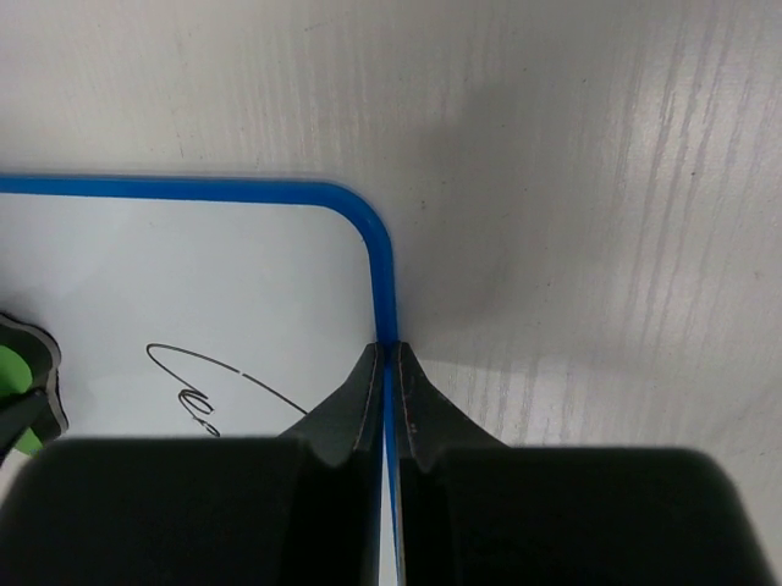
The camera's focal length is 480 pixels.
How far does the camera sit from the handwriting at [193, 399]?

19.5 centimetres

The gripper must shift which way to line up with the whiteboard at [202, 318], left or right?

Left

On which side, left or right, of the fingers is the handwriting at [193, 399]?

Left

Approach-axis distance from fingertips to the whiteboard at [202, 318], please.

2.3 centimetres

